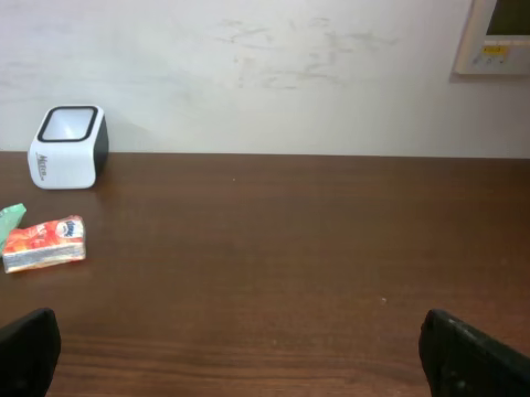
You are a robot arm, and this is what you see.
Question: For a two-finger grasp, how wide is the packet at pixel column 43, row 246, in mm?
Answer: 47 millimeters

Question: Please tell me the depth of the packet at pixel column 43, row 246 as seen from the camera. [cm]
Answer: 35.5 centimeters

